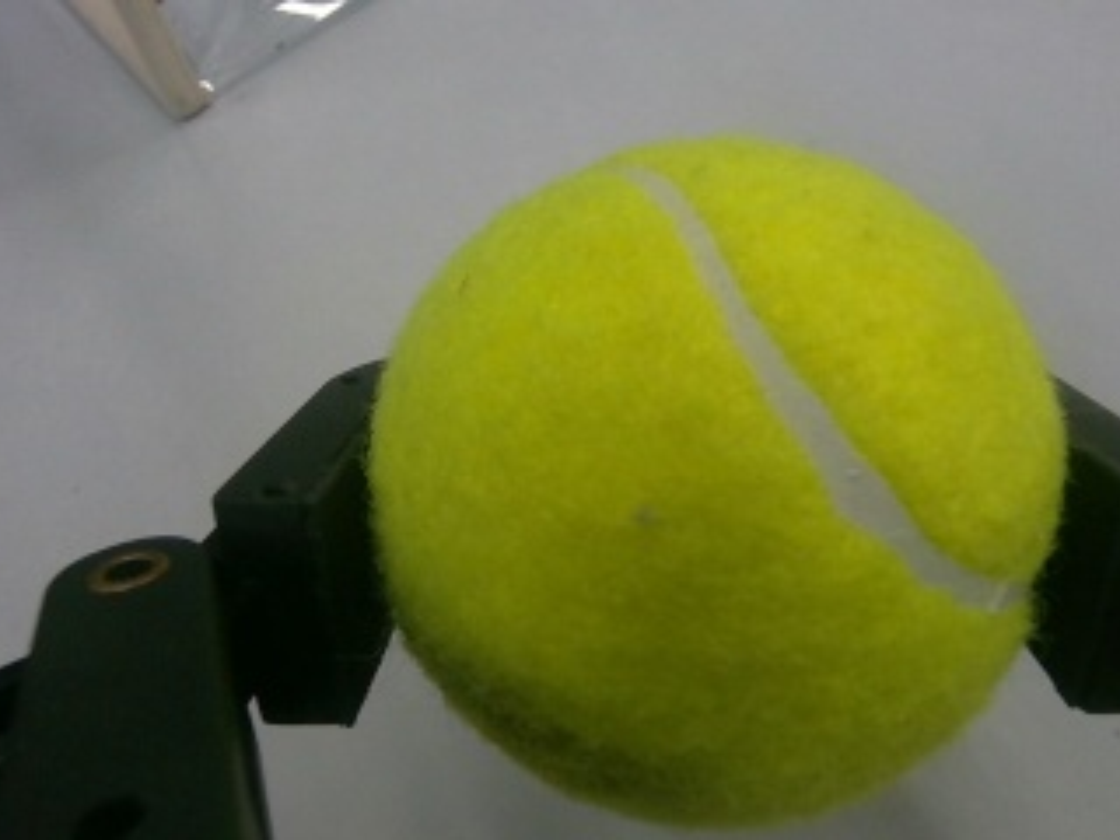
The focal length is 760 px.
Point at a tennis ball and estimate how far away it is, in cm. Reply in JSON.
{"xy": [715, 463], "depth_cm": 5.9}
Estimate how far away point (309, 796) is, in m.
0.14
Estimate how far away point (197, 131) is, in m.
0.20
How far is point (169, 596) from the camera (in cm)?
6.6
